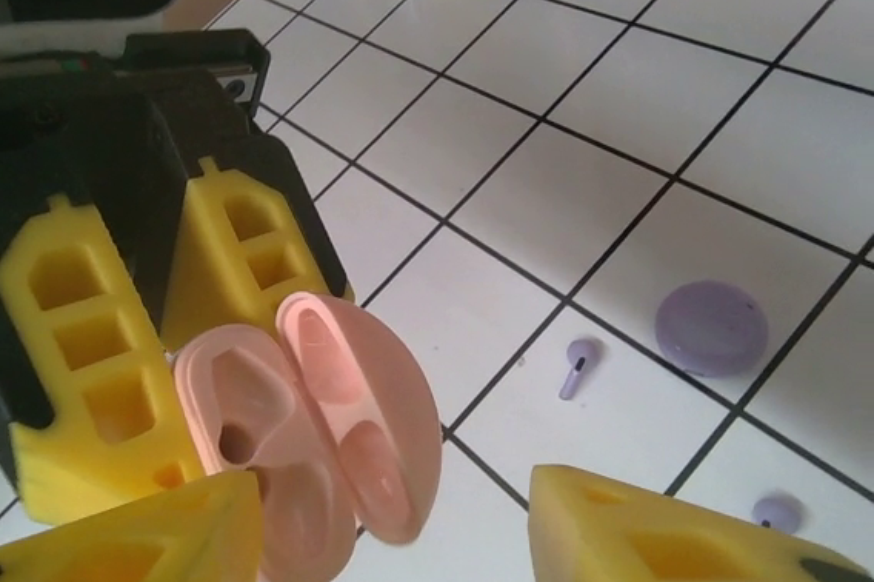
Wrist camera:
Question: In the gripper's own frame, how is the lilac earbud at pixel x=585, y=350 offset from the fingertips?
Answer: 10.6 cm right, then 10.8 cm down, then 20.5 cm forward.

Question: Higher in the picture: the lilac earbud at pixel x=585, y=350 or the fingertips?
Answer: The lilac earbud at pixel x=585, y=350.

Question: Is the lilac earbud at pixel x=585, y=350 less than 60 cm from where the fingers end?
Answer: Yep.

